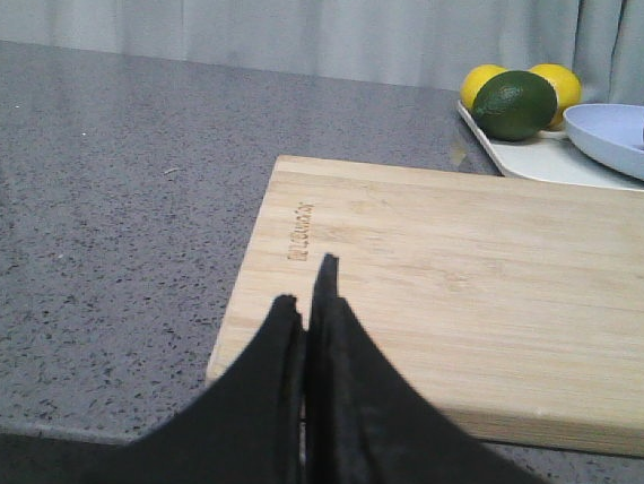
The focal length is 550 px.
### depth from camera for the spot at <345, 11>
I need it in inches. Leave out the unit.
28.2

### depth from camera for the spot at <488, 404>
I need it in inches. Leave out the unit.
8.0

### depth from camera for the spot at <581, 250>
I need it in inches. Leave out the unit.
12.5

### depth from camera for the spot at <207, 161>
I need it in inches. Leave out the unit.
17.0

